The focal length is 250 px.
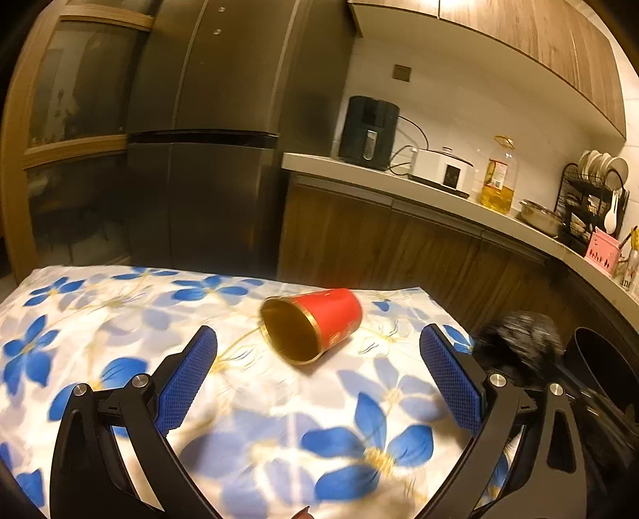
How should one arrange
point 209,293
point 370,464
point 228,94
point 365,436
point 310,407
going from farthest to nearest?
point 228,94 → point 209,293 → point 310,407 → point 365,436 → point 370,464

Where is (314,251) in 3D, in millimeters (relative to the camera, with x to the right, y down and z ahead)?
(-9, -32, 795)

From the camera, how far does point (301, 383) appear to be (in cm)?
19.0

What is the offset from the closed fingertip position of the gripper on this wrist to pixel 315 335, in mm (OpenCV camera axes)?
(-2, 22, 54)

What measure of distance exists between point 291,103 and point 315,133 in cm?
27.6

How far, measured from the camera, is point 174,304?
23.9 cm

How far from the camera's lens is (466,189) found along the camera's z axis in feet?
2.701

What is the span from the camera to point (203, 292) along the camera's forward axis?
27.7cm

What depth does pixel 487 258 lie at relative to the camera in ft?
2.081

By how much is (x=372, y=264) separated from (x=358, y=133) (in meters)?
0.520

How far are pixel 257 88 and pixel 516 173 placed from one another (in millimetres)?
1060

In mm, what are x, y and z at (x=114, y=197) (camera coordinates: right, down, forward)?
(-941, -296, 827)

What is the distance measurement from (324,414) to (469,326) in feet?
2.564

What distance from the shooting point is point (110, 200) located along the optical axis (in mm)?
810

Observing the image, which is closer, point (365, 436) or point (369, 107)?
point (365, 436)

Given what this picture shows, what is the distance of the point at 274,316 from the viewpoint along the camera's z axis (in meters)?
0.238

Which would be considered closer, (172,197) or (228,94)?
(228,94)

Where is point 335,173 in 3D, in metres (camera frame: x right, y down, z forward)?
(0.050, -0.248, 0.670)

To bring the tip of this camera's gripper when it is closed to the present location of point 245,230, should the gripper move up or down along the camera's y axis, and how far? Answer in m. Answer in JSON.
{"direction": "up", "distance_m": 0.124}

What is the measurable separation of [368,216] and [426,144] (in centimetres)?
66.2

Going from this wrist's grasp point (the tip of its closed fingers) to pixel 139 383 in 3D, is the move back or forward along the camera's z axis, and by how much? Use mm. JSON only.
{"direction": "back", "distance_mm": 71}

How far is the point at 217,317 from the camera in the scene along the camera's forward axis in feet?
0.790

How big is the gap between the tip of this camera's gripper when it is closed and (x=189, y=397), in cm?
7.6

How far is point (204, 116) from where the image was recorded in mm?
581

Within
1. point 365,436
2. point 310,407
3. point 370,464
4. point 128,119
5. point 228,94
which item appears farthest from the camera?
point 128,119

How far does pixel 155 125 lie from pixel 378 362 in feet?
3.132
